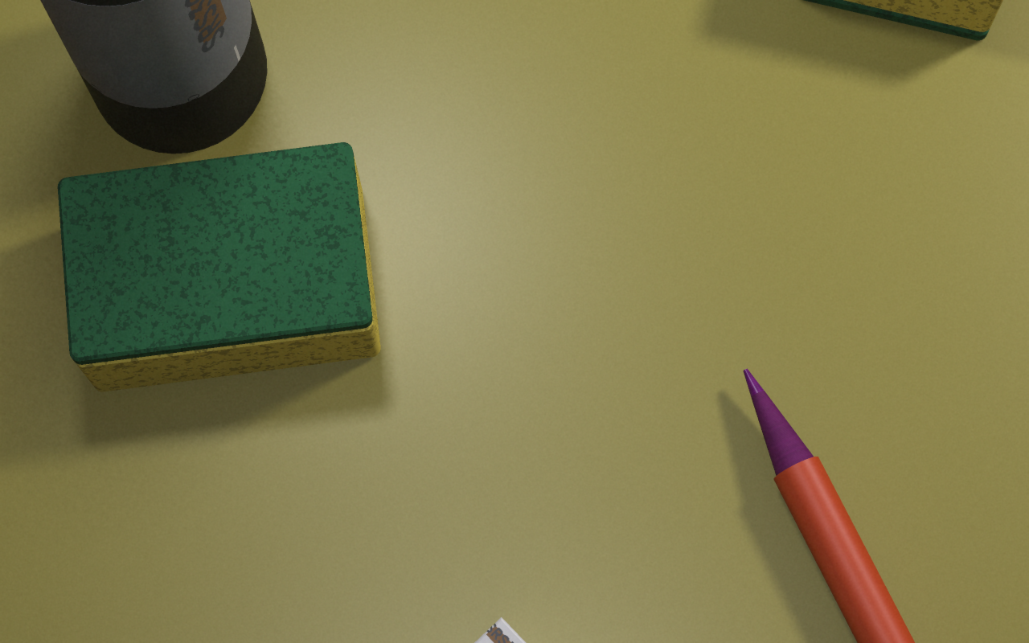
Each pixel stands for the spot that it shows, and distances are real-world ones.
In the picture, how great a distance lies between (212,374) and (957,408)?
240 mm

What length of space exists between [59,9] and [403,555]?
0.199 meters

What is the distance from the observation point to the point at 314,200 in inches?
26.28

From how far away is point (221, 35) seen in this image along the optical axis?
0.656 metres

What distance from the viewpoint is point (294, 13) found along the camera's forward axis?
72.9cm

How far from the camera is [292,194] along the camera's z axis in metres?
0.668

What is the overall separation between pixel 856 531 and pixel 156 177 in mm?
245

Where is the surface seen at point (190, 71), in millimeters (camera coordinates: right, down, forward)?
(-100, -77, 659)

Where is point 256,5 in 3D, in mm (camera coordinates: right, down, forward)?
(-88, -108, 730)

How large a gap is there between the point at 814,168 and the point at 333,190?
16.2cm

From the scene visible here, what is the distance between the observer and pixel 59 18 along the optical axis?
62.8 cm

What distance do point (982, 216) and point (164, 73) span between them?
0.270 metres

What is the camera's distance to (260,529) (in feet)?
2.223

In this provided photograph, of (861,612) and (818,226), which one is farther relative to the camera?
(818,226)

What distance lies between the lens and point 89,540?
67.8 cm

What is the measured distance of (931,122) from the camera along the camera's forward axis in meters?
0.714

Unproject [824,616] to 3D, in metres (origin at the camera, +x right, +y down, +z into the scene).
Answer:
(0.097, 0.092, 0.667)

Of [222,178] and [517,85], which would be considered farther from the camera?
[517,85]

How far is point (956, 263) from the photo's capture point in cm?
70.0

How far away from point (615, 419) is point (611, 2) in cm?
14.7
